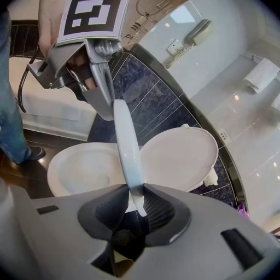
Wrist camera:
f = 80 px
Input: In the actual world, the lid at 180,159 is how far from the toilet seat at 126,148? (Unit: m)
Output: 0.388 m.
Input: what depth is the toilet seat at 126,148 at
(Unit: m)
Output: 0.102 m.
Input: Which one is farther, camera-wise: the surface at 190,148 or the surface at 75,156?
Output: The surface at 190,148.
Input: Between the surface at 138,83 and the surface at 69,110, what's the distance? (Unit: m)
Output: 0.518 m.
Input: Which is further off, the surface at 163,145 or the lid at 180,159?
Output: The surface at 163,145.
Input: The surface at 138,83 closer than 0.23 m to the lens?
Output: No.
